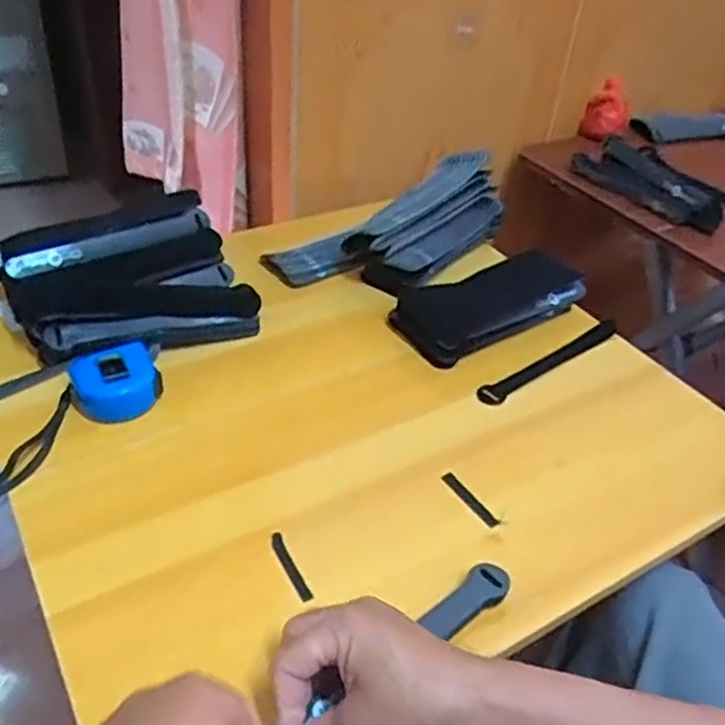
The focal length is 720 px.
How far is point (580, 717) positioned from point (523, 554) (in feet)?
0.61

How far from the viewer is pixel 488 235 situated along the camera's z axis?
875mm

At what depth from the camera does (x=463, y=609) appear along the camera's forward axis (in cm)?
48.1

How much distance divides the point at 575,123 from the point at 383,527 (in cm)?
78.8

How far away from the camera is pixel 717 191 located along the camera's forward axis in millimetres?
1019

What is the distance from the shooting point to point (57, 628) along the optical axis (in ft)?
1.52

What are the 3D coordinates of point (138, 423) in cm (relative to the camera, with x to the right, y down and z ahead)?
(-19.1, 5.2, 61.4)

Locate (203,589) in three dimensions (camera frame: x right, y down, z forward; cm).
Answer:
(-11.0, 15.7, 49.7)

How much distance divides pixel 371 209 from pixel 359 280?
16.9cm

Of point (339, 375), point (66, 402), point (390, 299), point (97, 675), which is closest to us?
point (97, 675)

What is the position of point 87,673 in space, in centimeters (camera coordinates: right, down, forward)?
(-17.0, 19.2, 44.4)

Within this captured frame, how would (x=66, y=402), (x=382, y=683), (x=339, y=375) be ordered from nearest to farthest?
(x=382, y=683), (x=66, y=402), (x=339, y=375)

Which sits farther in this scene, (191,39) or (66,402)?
(191,39)

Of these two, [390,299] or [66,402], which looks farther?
[390,299]

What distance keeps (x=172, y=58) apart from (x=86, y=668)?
0.79 m

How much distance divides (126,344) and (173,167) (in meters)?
0.46

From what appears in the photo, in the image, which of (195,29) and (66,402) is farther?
(195,29)

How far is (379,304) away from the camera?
0.78 metres

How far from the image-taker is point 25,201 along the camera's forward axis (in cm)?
198.8

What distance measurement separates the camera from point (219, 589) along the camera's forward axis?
49.9cm

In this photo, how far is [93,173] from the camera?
197.9 centimetres

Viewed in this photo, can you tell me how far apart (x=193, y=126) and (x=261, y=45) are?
0.14m

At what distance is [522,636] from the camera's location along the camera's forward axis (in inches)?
19.23
